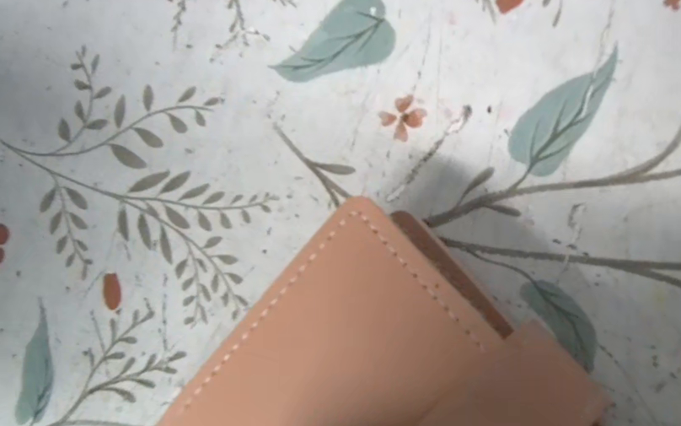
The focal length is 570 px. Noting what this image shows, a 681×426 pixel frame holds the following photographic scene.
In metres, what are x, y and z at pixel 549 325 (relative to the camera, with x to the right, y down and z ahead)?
(0.047, 0.024, 0.119)

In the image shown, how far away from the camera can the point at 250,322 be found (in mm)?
126

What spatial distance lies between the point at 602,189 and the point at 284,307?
0.237 ft

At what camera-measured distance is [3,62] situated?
0.681 ft

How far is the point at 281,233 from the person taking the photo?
154mm

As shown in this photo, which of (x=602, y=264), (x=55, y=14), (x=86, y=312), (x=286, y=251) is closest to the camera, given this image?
(x=602, y=264)

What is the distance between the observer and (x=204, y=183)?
0.168m

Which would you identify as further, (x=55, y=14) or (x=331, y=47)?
(x=55, y=14)

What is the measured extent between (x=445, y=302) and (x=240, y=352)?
45 mm

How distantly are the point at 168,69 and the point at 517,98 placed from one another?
0.326ft

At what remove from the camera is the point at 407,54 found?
0.476 feet

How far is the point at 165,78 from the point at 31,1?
0.185 feet

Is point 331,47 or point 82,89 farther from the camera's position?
point 82,89

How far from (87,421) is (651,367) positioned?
14.8cm

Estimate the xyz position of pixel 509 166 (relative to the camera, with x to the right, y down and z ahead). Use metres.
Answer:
(0.040, -0.010, 0.129)

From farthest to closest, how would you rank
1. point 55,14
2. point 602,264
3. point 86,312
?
1. point 55,14
2. point 86,312
3. point 602,264

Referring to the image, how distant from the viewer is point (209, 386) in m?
0.128

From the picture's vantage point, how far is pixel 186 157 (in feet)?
0.562

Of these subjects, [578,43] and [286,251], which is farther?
[286,251]

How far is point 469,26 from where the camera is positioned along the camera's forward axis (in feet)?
0.454

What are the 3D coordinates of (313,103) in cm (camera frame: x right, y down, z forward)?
(-0.5, -2.6, 15.6)

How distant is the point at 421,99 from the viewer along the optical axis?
0.141 metres

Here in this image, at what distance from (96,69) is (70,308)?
0.211 feet
